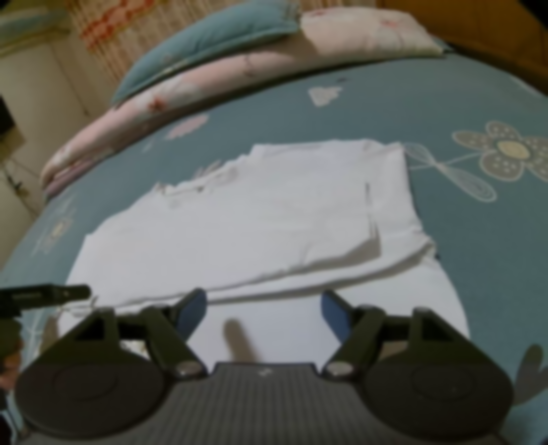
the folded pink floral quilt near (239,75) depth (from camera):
24.0 inches
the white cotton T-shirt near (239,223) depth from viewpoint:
9.3 inches
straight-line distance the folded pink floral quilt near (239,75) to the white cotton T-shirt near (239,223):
22.7 inches
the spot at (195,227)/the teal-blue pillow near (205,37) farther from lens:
the teal-blue pillow near (205,37)
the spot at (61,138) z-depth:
62.9 inches
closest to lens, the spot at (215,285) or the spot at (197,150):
the spot at (215,285)
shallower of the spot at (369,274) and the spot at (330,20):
the spot at (369,274)
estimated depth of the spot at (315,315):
6.0 inches
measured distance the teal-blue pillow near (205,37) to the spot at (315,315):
30.7 inches
